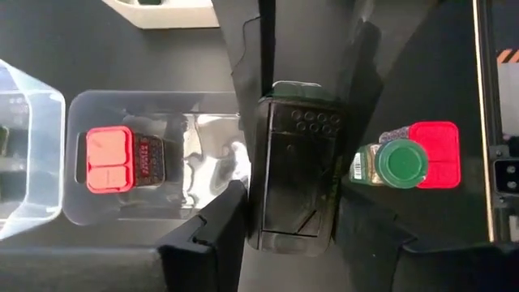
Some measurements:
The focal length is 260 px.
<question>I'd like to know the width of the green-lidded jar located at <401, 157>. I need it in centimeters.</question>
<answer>4.2cm</answer>
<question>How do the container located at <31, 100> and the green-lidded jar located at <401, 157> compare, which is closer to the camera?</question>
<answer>the green-lidded jar</answer>
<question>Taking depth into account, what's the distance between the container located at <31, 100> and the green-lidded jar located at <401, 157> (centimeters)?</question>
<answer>41.6cm</answer>
